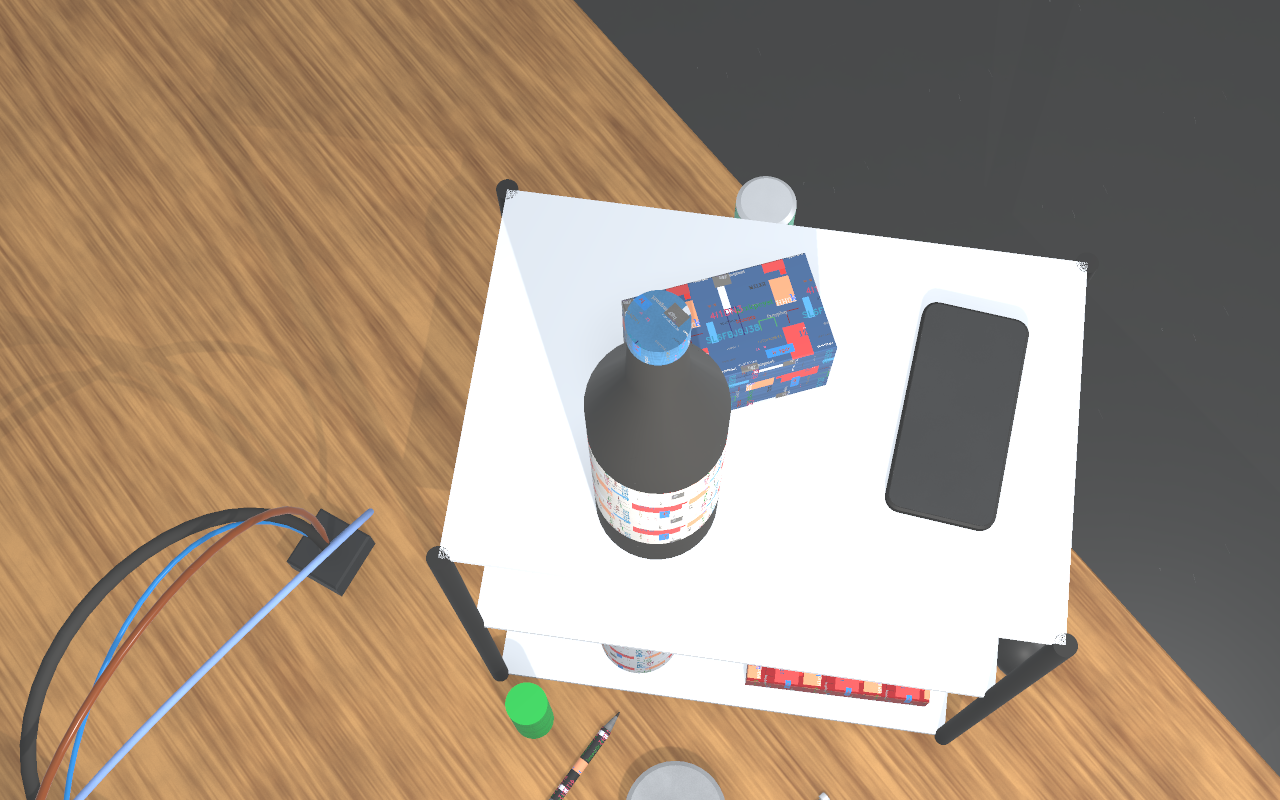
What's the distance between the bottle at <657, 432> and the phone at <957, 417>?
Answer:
0.29 m
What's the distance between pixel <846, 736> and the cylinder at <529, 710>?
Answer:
0.28 m
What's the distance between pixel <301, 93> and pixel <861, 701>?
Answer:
0.80 m
